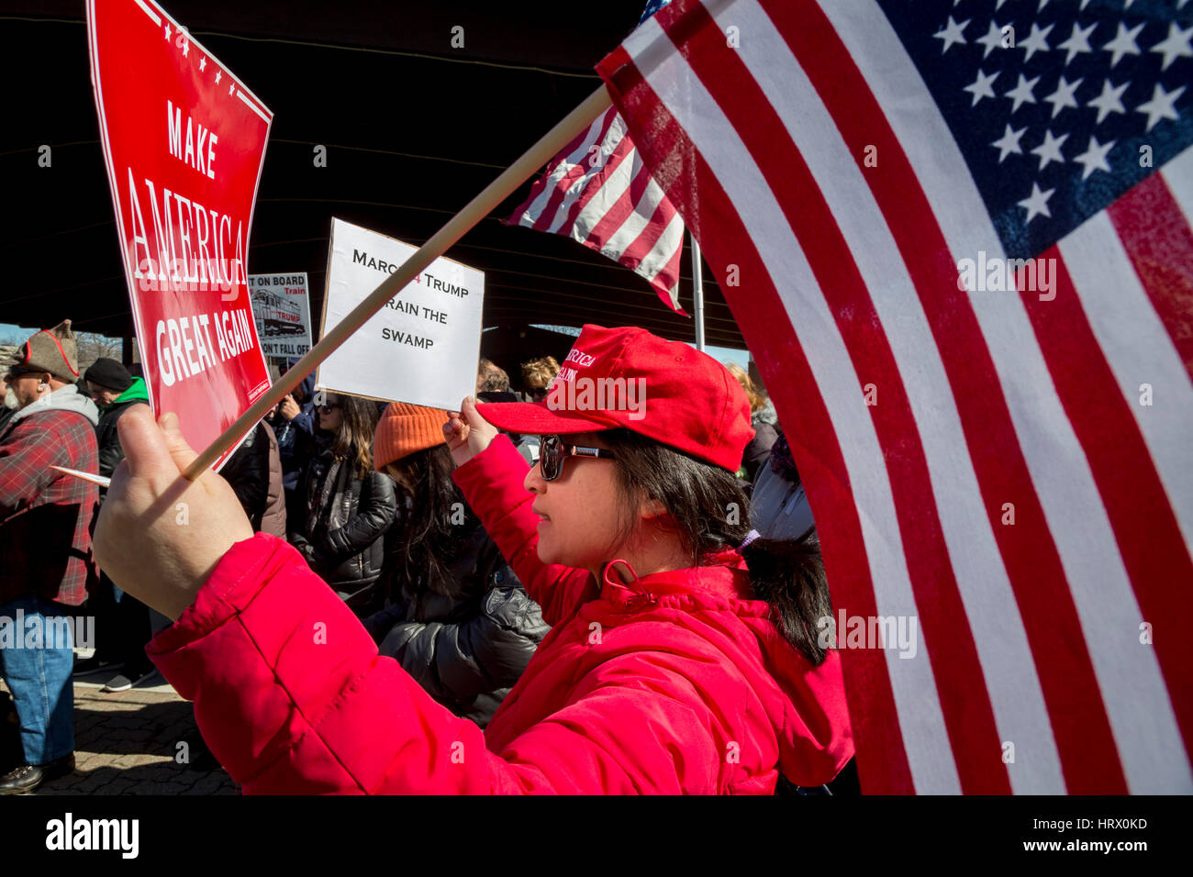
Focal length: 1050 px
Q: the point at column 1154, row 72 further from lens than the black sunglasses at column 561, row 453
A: No
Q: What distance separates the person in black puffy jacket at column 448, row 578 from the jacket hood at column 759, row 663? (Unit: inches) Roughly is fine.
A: 37
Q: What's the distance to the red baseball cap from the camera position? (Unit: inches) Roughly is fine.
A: 44
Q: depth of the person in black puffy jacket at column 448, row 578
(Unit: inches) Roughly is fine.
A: 74
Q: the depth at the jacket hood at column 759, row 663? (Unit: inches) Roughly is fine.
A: 41
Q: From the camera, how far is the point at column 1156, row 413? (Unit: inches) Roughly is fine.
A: 27
